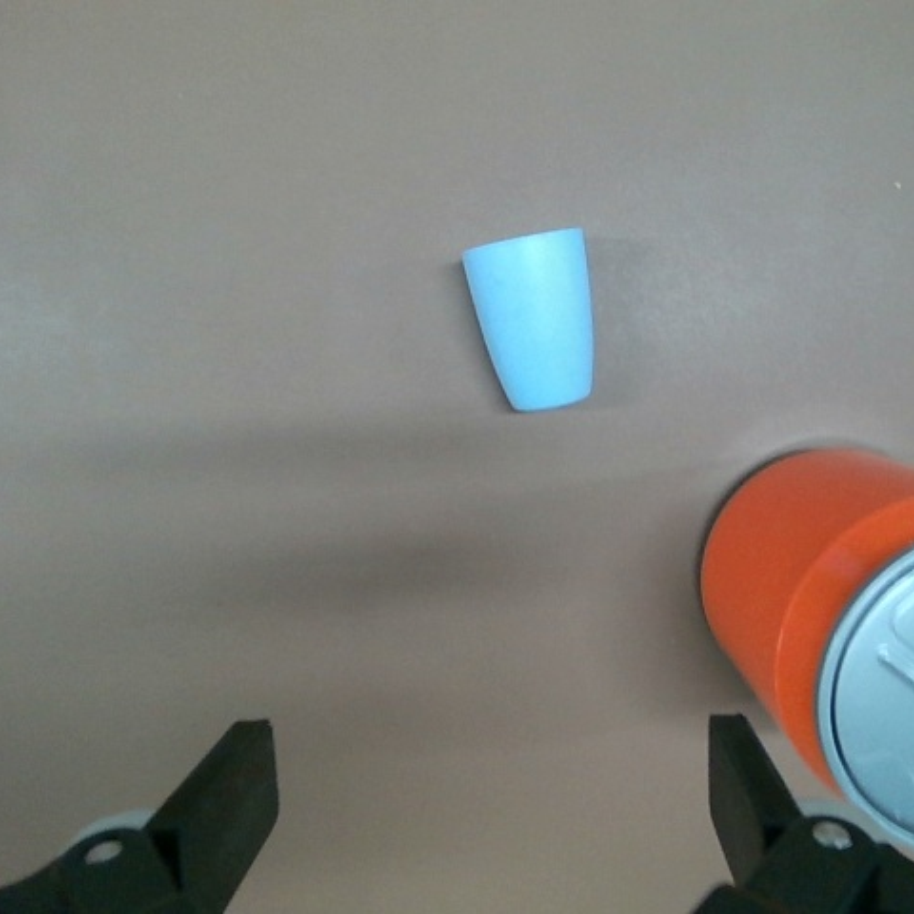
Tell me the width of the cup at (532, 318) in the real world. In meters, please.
0.071 m

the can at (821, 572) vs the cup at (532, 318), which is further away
The cup

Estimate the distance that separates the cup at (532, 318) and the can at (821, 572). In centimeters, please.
21.4 cm

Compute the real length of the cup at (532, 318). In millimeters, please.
107 mm

